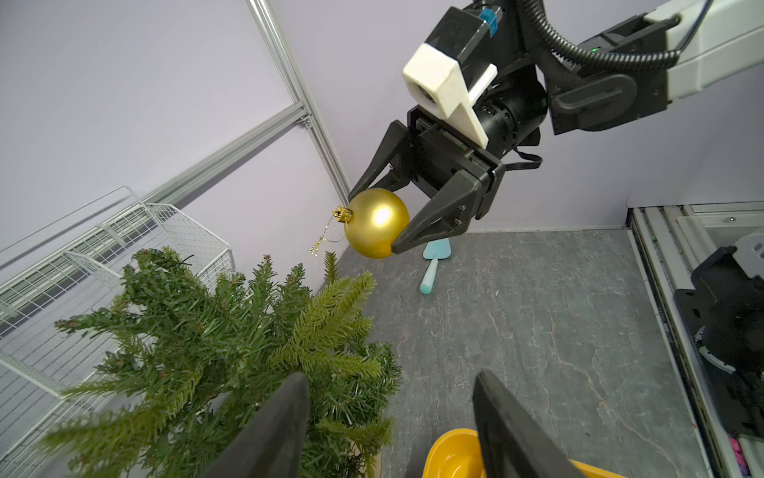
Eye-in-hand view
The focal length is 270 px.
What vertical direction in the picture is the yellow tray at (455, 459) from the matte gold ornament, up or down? Down
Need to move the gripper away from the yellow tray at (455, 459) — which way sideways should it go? Left
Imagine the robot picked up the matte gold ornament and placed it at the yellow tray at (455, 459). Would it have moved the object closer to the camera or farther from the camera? Farther
